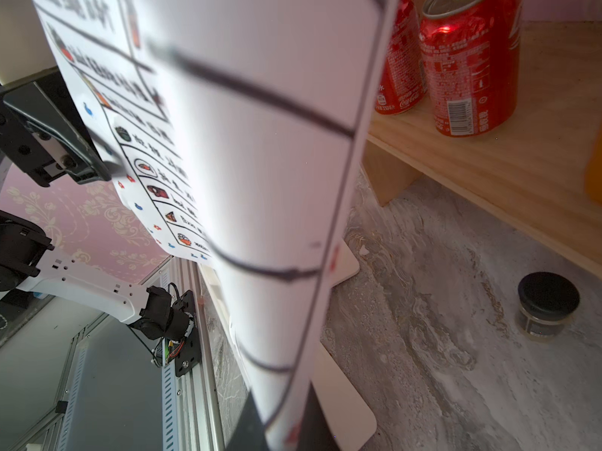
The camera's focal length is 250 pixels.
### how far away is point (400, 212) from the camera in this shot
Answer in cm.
51.1 centimetres

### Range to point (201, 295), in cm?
66.6 centimetres

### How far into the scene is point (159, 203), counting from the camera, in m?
0.173 metres

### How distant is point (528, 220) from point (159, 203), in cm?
27.2 centimetres

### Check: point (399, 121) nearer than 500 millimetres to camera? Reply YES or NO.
YES

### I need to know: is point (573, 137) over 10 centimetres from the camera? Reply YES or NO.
YES

